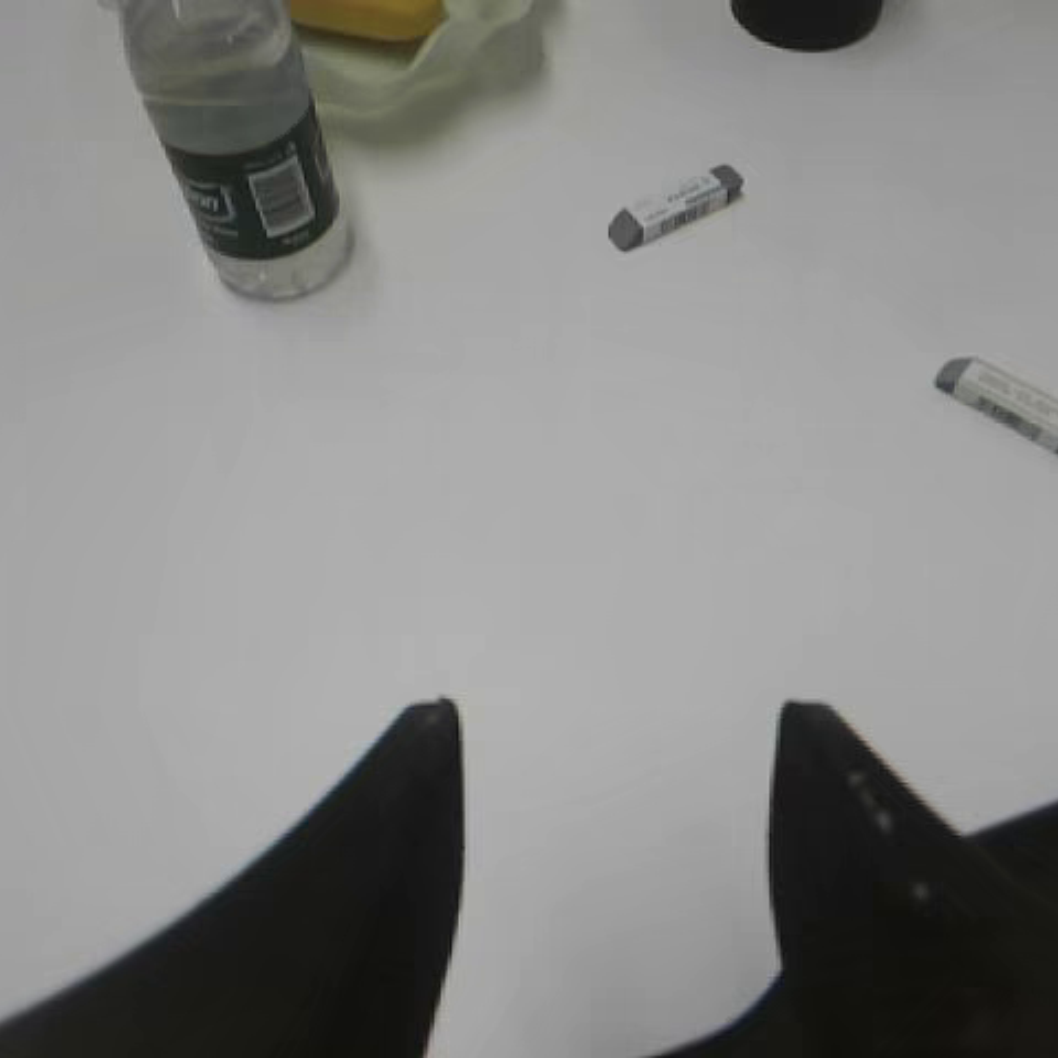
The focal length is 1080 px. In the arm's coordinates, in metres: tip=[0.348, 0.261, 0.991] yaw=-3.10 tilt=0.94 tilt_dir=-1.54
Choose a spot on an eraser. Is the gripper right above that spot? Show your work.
Eraser: at (984, 386)
Spot straight below the gripper: (596, 1031)
Offset right in the image ~ 0.149 m
Offset up in the image ~ 0.224 m
Image right, in the arm's axes = (cos(yaw), sin(yaw)) = (cos(-3.10), sin(-3.10)) = (-0.999, -0.042)
Image up, in the arm's axes = (-sin(yaw), cos(yaw)) = (0.042, -0.999)
Move = offset right * image right + offset up * image up = 0.149 * (-0.999, -0.042) + 0.224 * (0.042, -0.999) = (-0.139, -0.230) m
Target = tip + move = (0.348, 0.261) + (-0.139, -0.230) = (0.209, 0.031) m
Distance to move = sqrt((-0.139)**2 + (-0.230)**2) = 0.269 m
Lined up (within 0.02 m)? 0.269 >= 0.02, so no
